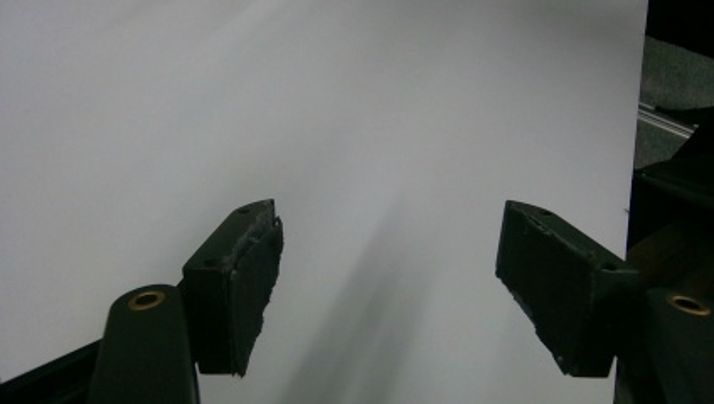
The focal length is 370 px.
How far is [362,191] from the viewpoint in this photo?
203mm

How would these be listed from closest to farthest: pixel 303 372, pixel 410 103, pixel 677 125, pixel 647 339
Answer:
pixel 647 339, pixel 303 372, pixel 410 103, pixel 677 125

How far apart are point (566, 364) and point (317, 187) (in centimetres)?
14.8

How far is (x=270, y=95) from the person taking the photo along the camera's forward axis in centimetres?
23.3

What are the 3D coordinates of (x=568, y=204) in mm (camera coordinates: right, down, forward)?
(125, 2, 212)

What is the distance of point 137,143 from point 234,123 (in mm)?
54

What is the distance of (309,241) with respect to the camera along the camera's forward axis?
0.184 metres

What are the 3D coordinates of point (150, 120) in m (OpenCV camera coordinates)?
(-0.121, -0.048, 0.213)

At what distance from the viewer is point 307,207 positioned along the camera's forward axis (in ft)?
0.636

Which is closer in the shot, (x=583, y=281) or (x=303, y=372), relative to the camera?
(x=583, y=281)

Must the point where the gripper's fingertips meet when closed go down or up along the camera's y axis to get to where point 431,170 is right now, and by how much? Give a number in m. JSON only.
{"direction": "up", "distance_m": 0.025}

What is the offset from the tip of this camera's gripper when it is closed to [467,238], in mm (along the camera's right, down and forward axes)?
(49, 13, 82)

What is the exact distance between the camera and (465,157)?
22.3 centimetres

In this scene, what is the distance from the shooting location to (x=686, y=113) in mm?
1295

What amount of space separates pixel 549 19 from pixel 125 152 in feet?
1.113

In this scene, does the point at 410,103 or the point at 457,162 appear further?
the point at 410,103

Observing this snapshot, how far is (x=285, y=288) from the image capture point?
171 millimetres

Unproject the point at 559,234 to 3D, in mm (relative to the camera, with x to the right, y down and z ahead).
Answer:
(44, 7, 79)

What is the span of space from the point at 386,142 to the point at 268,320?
0.122 meters

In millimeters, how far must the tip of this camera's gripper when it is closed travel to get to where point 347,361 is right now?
79

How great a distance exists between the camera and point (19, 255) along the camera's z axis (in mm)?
166

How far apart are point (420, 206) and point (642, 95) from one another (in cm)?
159.9

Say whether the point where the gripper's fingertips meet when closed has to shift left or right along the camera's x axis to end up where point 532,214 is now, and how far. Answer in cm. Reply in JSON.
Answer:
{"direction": "right", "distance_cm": 3.3}

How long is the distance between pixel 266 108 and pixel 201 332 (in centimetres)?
18.0

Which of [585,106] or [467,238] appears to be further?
[585,106]

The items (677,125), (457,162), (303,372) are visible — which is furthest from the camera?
(677,125)

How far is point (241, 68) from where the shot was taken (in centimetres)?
24.2
